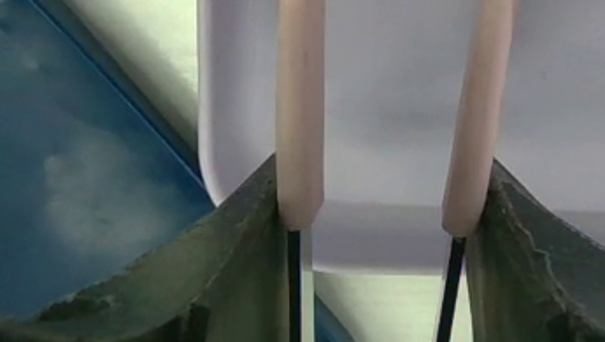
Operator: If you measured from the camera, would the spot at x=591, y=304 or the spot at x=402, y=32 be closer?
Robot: spot at x=591, y=304
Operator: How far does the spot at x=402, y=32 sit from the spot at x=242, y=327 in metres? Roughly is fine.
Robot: 0.09
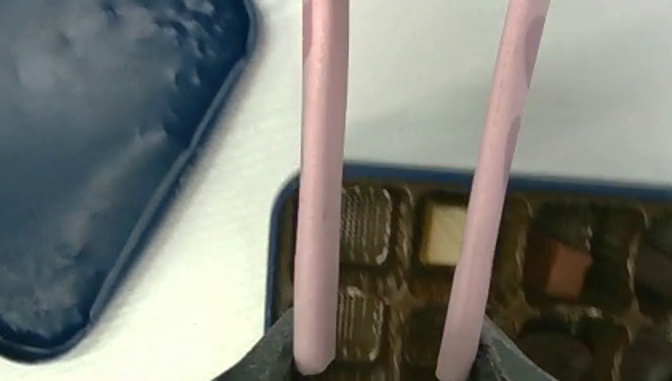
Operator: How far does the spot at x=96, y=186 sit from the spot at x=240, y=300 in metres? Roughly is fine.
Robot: 0.08
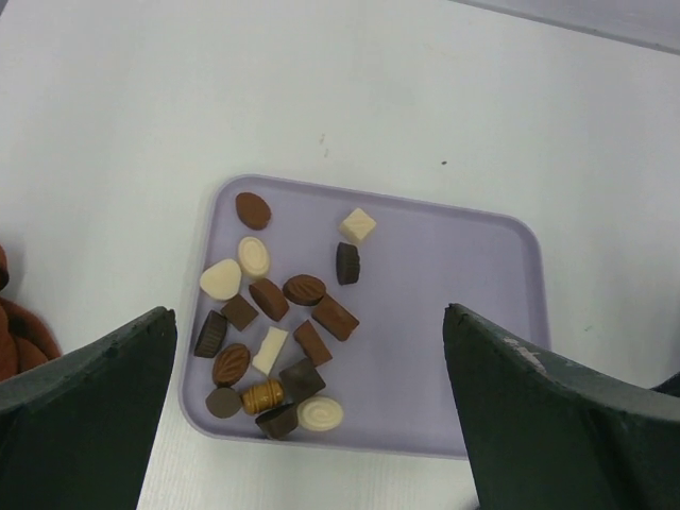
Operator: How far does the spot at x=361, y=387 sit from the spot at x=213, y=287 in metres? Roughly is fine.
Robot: 0.14
